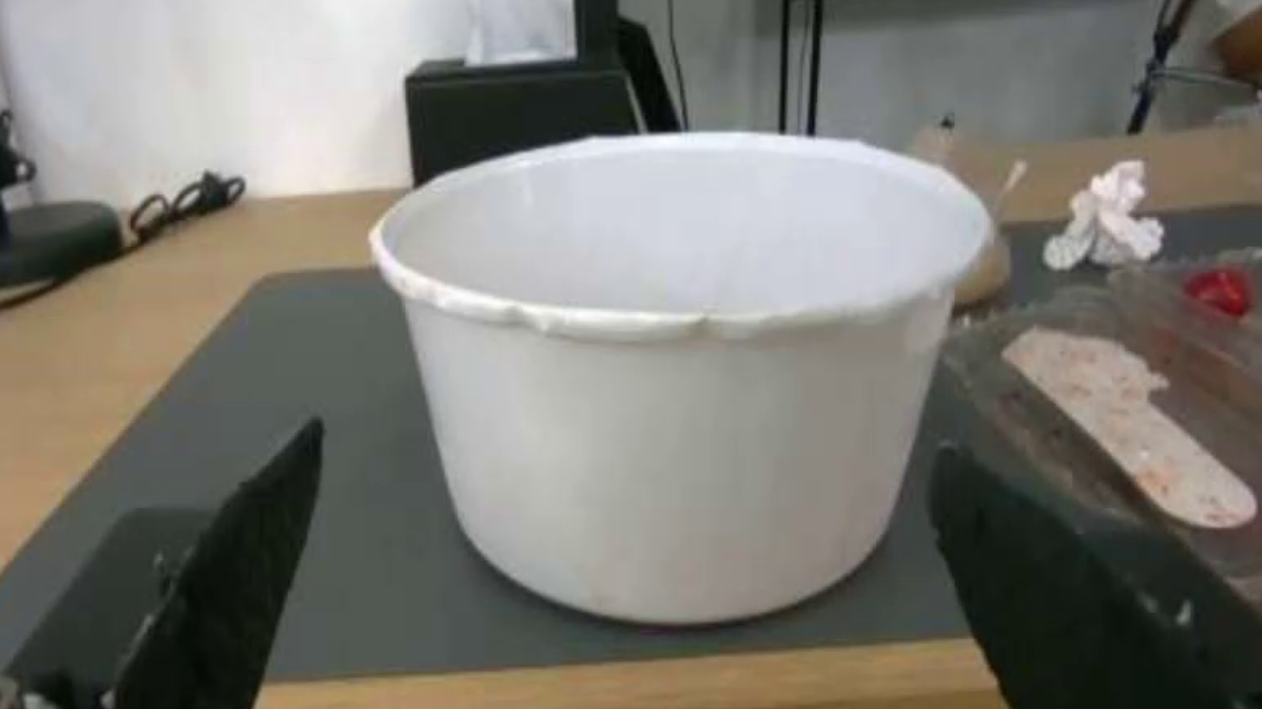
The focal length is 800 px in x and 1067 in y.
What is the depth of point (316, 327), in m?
0.532
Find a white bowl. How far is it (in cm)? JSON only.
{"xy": [679, 332], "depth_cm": 22.6}
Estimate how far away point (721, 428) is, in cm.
24.4
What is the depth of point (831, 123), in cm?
295.8
